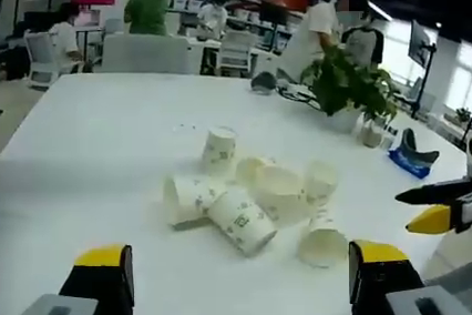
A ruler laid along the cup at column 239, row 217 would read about 0.092 meters.
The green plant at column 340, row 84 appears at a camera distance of 0.753 meters.
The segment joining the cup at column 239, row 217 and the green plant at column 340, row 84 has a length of 0.640 meters.
